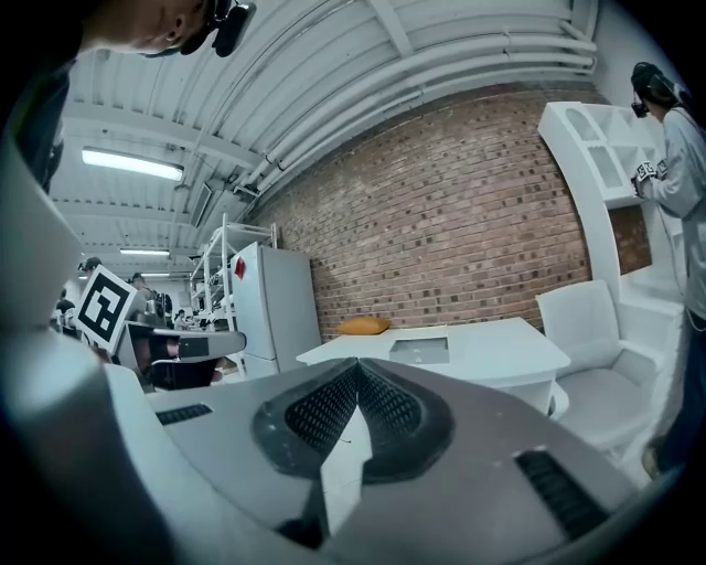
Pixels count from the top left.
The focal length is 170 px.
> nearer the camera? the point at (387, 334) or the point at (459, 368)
The point at (459, 368)
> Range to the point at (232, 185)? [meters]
1.880 m
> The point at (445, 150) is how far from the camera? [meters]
0.973 m
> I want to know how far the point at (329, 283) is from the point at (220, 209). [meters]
2.230 m
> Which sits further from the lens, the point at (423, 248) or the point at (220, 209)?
The point at (220, 209)
